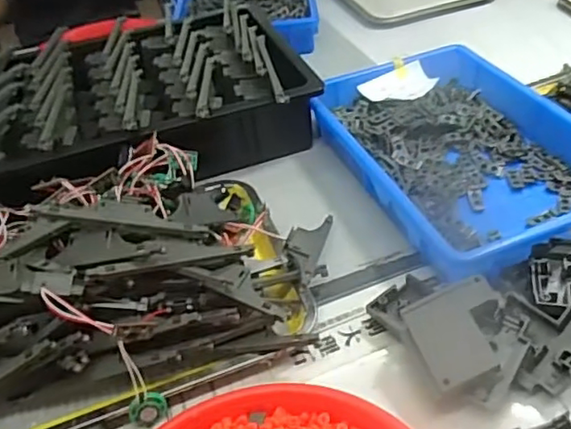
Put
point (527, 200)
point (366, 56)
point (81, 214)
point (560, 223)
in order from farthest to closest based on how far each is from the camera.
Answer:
point (366, 56), point (527, 200), point (560, 223), point (81, 214)

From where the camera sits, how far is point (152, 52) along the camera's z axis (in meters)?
0.868

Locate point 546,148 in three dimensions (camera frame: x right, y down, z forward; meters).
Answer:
(0.310, -0.078, 0.672)

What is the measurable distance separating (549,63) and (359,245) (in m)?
0.489

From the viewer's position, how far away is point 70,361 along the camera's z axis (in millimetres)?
472

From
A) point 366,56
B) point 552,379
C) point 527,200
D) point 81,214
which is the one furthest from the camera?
point 366,56

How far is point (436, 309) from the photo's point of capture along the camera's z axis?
0.460 m

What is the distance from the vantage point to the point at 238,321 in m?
0.497

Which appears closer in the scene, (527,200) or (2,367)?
(2,367)

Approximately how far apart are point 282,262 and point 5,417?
26.4cm

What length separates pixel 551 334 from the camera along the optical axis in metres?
0.465

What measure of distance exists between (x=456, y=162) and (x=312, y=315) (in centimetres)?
28.1

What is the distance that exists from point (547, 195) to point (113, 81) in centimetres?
51.8

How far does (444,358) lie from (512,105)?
40.5 centimetres

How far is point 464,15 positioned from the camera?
1.021m

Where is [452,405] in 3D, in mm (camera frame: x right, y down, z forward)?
(132, 150, 454)

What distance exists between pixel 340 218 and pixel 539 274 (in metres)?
0.222

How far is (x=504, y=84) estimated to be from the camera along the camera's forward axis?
28.26 inches

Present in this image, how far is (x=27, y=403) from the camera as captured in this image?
497 millimetres

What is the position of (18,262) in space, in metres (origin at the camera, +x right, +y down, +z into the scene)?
(-0.217, 0.039, 0.494)

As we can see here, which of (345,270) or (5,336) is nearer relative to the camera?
(5,336)

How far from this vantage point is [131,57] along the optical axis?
2.500ft

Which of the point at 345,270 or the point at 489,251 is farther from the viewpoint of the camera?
the point at 345,270
